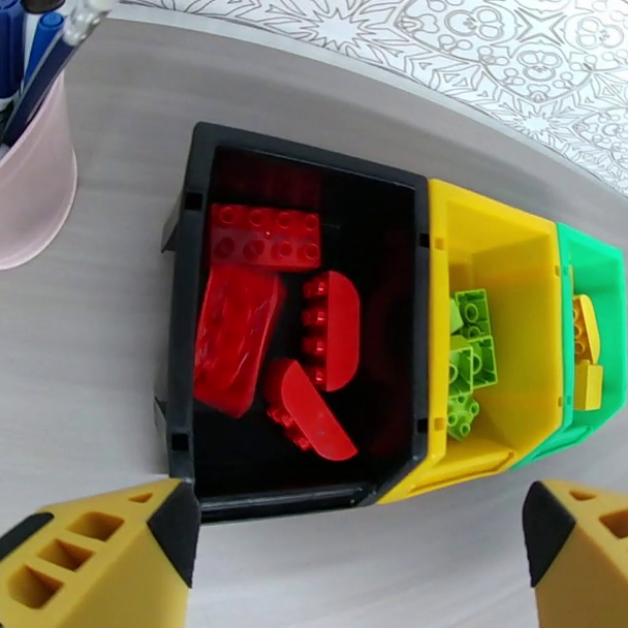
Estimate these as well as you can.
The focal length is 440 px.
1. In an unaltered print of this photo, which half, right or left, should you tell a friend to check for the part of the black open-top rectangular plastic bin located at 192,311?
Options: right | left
left
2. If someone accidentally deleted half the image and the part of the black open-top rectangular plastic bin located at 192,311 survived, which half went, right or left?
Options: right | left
right
